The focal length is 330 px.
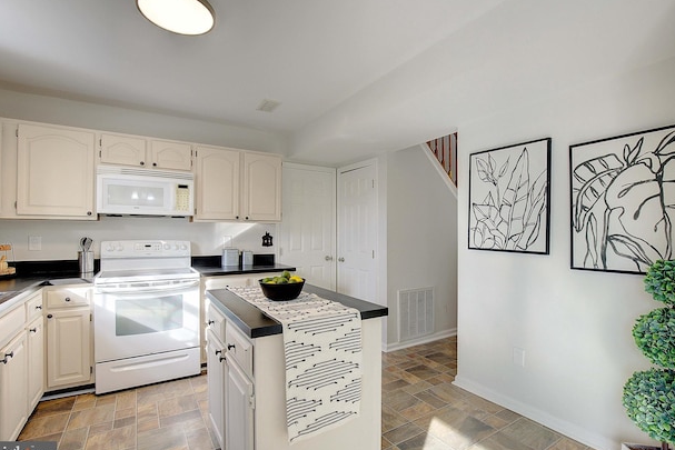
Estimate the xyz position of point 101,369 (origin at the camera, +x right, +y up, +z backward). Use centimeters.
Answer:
(-193, -119, -267)

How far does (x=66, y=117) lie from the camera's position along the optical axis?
3.09 metres

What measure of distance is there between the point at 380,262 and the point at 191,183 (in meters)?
2.20

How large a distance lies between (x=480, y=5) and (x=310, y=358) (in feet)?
6.52

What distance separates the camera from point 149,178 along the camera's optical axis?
123 inches

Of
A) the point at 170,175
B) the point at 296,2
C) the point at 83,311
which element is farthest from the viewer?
the point at 170,175

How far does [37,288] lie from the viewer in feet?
8.14

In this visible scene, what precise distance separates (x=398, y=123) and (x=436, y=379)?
2311mm

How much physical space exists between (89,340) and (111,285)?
1.64ft

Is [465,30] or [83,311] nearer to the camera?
[465,30]

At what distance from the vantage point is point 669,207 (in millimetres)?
1768

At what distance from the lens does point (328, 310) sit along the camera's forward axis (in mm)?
1611

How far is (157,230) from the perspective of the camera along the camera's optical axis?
3.46 meters

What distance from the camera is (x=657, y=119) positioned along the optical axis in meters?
1.83

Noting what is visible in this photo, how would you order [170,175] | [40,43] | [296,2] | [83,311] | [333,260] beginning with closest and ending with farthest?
[296,2] → [40,43] → [83,311] → [170,175] → [333,260]

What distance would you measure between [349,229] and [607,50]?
3.03 metres

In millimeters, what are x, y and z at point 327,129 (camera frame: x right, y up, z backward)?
(-100, 953, -3306)

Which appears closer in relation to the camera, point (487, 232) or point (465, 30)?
point (465, 30)

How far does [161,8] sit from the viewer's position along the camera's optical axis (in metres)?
1.69

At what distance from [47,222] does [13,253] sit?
14.1 inches

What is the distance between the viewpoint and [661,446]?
1748 millimetres

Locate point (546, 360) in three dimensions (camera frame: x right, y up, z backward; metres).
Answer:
(1.46, -0.95, -2.29)
